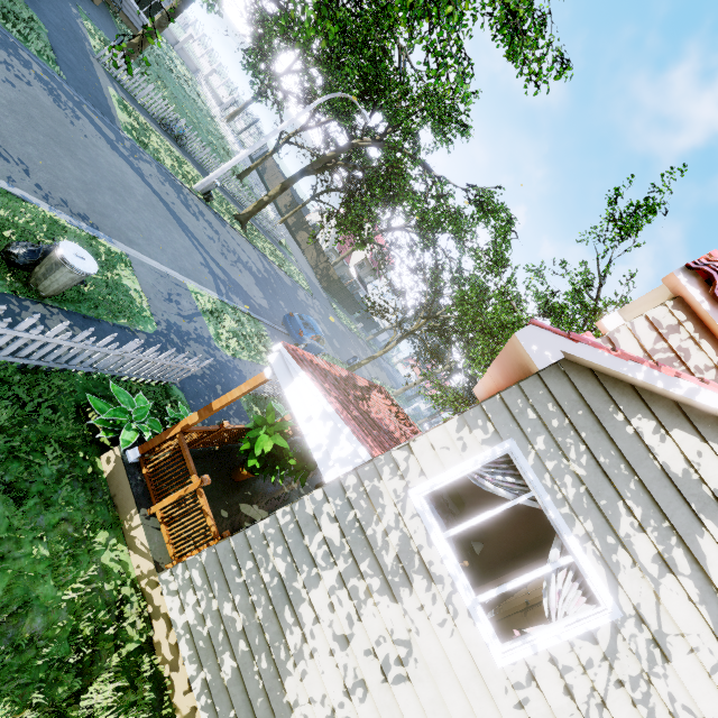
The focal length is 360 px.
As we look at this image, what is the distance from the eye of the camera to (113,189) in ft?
35.2

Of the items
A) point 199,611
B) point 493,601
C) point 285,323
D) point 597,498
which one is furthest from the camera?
point 285,323

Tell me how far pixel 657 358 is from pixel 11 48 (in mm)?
16487

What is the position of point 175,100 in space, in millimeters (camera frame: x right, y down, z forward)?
(-11680, -16466, 22859)

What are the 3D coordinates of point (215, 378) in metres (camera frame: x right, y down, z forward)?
(-4.01, 0.55, 10.07)

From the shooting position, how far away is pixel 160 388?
7633 mm

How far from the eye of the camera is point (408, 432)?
927cm

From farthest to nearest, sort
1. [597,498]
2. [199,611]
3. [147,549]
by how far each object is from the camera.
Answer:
[147,549], [199,611], [597,498]

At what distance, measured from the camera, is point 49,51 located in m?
11.6

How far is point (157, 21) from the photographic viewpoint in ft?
52.5

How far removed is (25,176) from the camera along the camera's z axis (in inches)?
303

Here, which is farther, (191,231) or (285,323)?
(285,323)

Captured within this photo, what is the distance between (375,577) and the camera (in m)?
4.31

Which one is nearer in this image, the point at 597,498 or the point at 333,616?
the point at 597,498

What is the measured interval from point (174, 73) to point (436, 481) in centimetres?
3498

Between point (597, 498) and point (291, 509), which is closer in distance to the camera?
point (597, 498)

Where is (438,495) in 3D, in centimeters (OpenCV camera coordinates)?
(144, 248, 652)

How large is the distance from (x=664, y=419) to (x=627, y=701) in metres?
2.83

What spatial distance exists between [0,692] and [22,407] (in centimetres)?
324

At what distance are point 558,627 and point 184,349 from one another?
9.28 metres

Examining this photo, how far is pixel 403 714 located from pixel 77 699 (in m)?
3.58

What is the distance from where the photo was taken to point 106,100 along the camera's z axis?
13516mm

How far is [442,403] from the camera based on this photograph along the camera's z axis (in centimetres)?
2061
